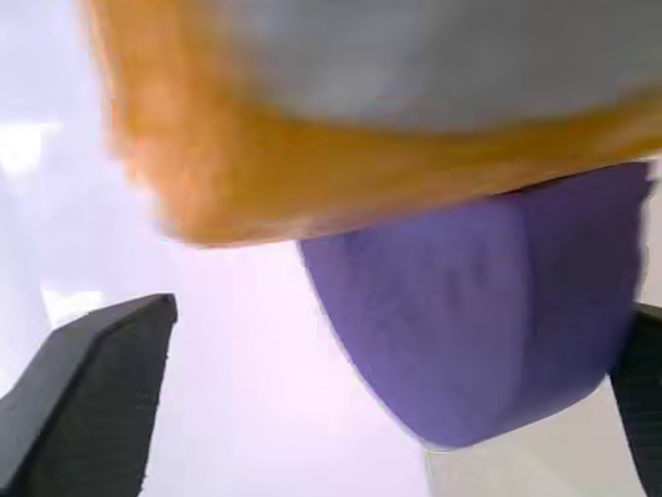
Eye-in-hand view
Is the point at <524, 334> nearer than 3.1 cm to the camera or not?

nope

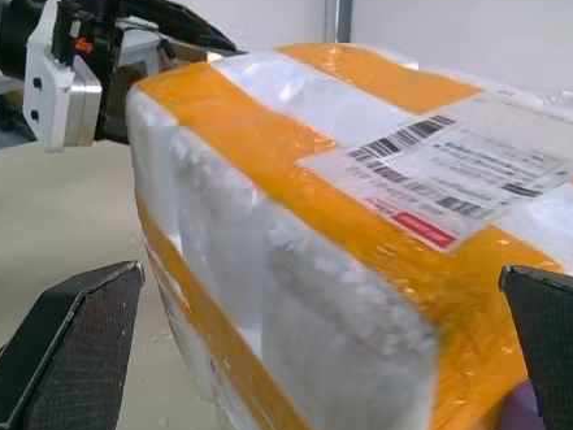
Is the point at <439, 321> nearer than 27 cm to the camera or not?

yep

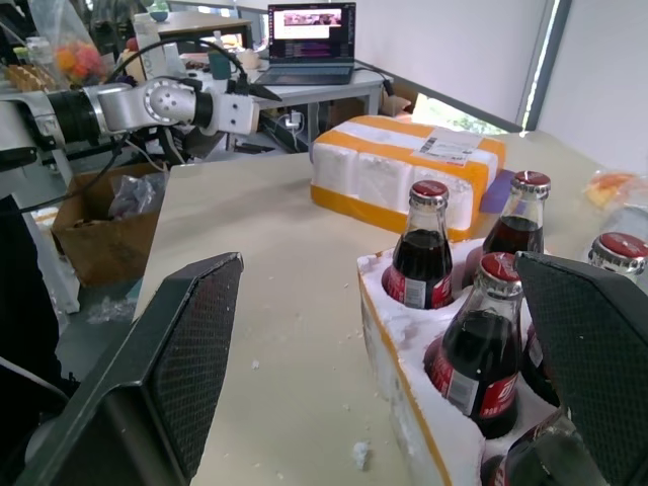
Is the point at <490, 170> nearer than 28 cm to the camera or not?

nope

